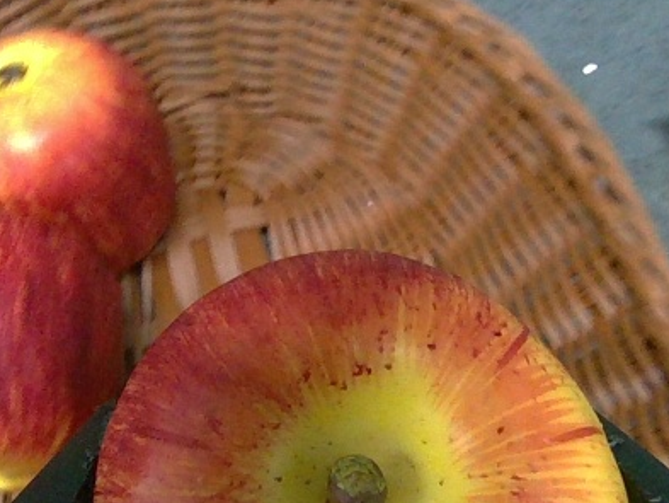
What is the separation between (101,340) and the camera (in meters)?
0.172

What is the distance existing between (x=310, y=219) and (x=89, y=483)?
0.607 feet

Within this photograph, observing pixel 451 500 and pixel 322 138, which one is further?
pixel 322 138

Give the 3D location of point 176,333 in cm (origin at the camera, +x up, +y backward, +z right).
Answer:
(-1.0, -7.8, -1.8)

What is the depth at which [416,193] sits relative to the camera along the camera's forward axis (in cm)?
23.4

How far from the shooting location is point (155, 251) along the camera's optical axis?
0.241 meters

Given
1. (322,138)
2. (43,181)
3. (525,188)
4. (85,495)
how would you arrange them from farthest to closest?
(322,138) → (525,188) → (43,181) → (85,495)

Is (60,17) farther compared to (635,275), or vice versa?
(60,17)

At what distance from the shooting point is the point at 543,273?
0.675ft

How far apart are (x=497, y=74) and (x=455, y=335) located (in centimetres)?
15.8

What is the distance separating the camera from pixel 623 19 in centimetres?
37.8

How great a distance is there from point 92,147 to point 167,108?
0.239 ft

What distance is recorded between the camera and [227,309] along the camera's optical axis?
78 mm

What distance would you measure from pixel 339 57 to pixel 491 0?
169 mm

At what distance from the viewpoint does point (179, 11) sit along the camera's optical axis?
0.791 feet

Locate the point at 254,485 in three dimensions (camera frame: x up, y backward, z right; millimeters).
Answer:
(-24, -70, -8)

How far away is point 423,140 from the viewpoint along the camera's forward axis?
0.234 metres

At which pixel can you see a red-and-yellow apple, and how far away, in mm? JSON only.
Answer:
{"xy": [363, 483], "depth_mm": 70}
